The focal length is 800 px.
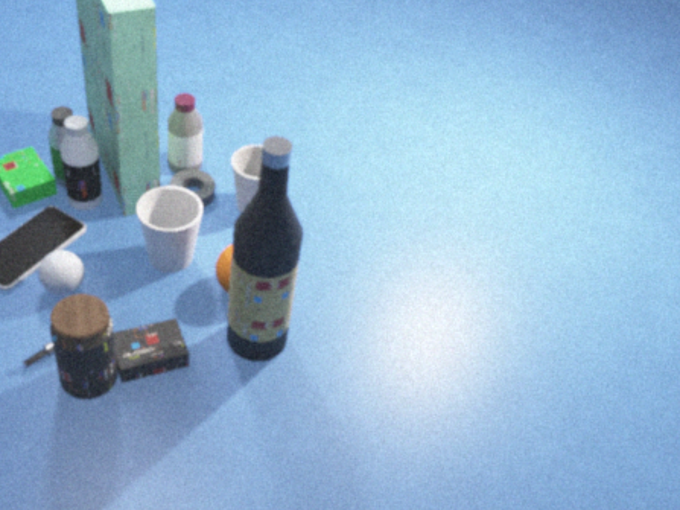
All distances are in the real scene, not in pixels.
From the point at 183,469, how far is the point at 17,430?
0.628ft

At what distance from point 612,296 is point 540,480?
330 millimetres

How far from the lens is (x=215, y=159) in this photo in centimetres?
122.3

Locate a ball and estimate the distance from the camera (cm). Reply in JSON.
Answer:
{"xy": [61, 273], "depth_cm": 95.4}

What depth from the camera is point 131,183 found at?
1070 mm

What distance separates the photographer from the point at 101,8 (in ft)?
3.020

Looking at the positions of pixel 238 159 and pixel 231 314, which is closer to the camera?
pixel 231 314

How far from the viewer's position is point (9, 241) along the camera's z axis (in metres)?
1.032

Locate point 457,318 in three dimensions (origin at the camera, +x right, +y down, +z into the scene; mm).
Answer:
(151, 84, 1063)

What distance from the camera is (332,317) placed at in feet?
3.389

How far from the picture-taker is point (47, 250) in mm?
1031

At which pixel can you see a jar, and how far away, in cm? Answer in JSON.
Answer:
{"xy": [84, 346], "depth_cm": 82.1}

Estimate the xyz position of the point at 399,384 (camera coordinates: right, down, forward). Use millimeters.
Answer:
(70, 156, 974)

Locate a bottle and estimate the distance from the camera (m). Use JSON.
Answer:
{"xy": [265, 261], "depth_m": 0.841}

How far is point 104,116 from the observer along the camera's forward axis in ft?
3.513

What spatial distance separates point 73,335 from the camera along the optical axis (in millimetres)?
808

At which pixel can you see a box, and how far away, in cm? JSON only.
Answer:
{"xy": [23, 177], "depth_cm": 109.2}

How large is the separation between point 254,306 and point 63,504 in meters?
0.294

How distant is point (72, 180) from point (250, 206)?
366 millimetres
